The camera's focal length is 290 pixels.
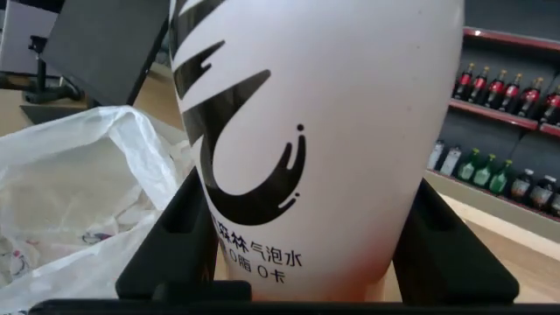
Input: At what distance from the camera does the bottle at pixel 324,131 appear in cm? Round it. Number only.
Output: 6
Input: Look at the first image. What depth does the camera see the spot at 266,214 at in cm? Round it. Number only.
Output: 7
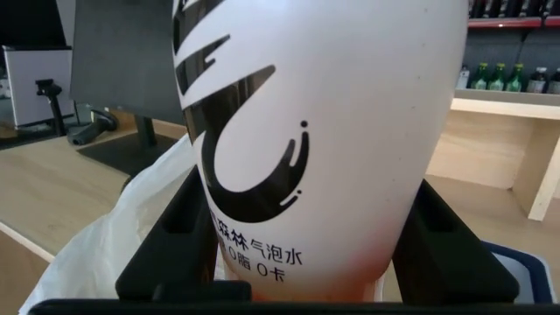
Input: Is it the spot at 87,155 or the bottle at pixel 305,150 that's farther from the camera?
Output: spot at 87,155
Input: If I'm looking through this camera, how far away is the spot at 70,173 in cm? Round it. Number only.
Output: 59
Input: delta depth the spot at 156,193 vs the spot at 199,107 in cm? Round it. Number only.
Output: 32
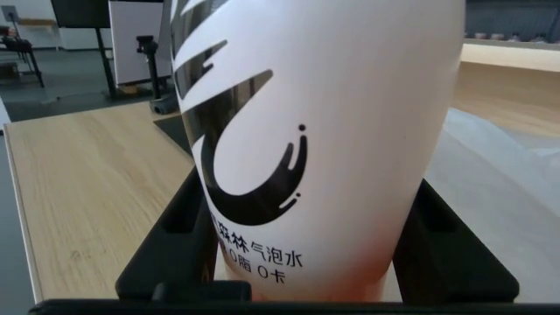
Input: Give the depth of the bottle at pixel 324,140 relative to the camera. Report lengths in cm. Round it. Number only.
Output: 6
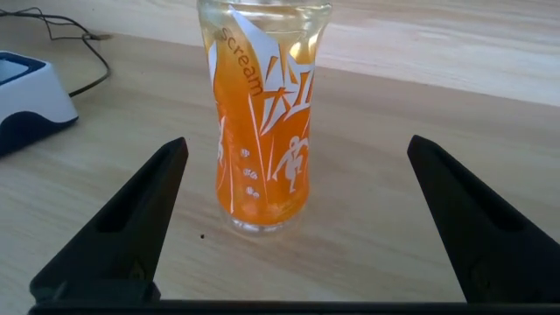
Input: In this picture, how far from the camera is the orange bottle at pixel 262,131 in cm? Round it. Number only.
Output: 15
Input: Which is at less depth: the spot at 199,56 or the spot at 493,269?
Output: spot at 493,269
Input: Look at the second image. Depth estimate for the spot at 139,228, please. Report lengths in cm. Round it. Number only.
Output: 36
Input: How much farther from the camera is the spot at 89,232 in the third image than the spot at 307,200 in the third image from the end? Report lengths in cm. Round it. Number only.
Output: 22
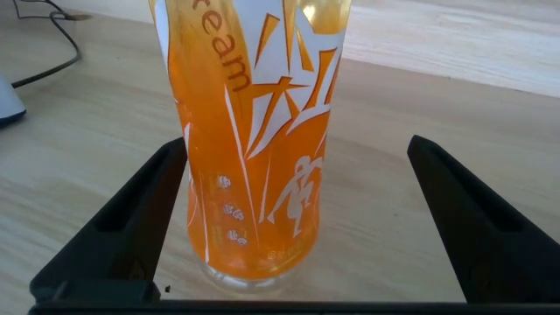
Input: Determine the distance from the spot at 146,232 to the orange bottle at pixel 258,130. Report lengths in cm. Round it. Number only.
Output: 4
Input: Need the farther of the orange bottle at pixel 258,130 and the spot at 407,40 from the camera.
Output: spot at 407,40
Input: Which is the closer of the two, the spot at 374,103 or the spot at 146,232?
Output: spot at 146,232
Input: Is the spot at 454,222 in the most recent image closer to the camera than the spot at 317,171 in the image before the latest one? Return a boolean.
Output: true
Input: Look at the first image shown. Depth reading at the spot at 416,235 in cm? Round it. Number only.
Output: 8
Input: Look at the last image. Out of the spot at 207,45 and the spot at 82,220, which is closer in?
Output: spot at 207,45
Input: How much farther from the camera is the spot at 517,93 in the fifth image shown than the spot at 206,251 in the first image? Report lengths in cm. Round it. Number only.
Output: 29
